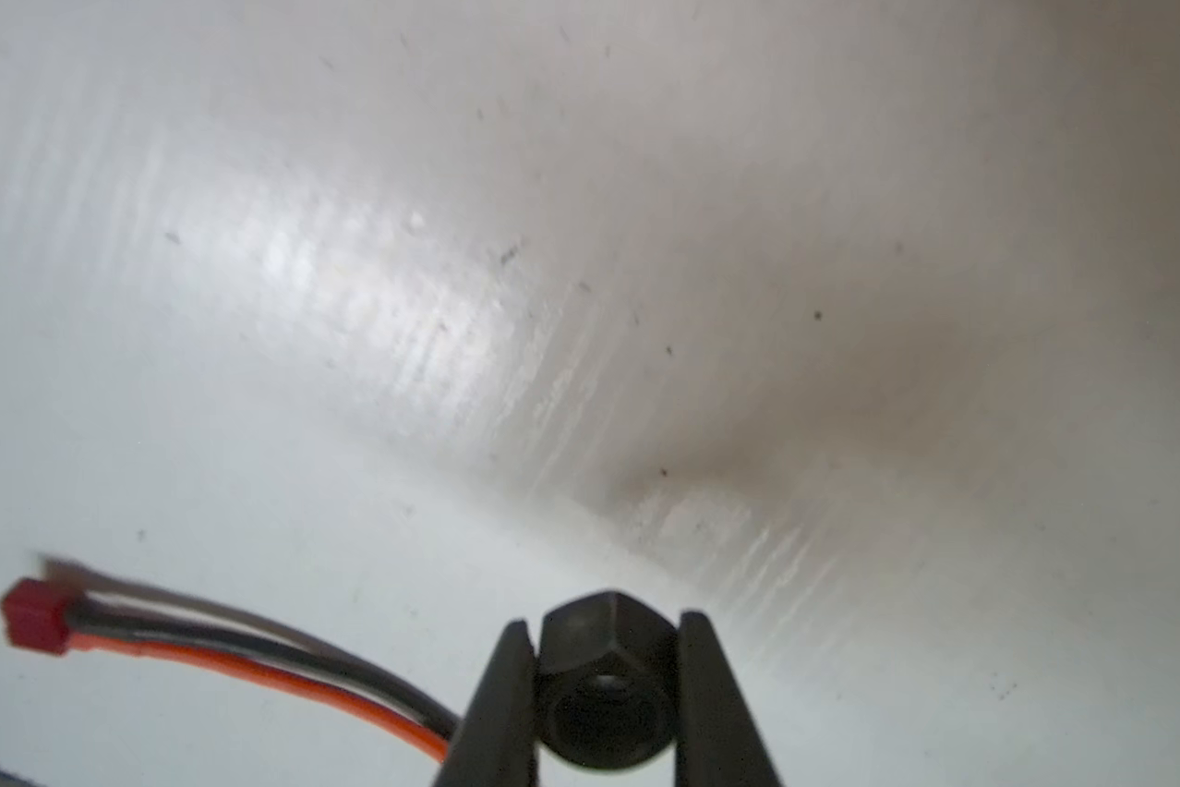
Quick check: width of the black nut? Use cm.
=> 1.9
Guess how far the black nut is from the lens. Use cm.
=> 8.2
